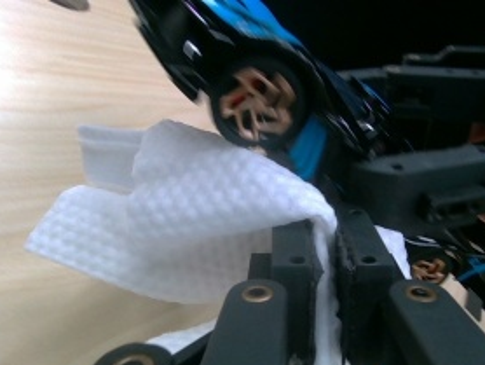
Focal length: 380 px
Operator: Is the width of the bronze-spoked wheel shorter than 6 cm? Write 1 for yes and 0 for no.
Robot: 1
Operator: Going from the bronze-spoked wheel located at (259, 98) to the car located at (227, 53), what are the camera-frame left/right, up/down and forward/back distances? [cm] Use signs: + is right and up and forward.
Robot: -0.7, +0.8, -0.6
